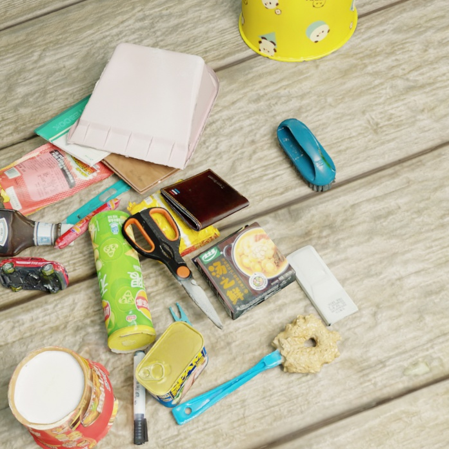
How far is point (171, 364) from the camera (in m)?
0.79
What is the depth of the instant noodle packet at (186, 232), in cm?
95.8
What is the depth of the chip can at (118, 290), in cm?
90.6
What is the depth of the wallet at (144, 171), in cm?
103.0
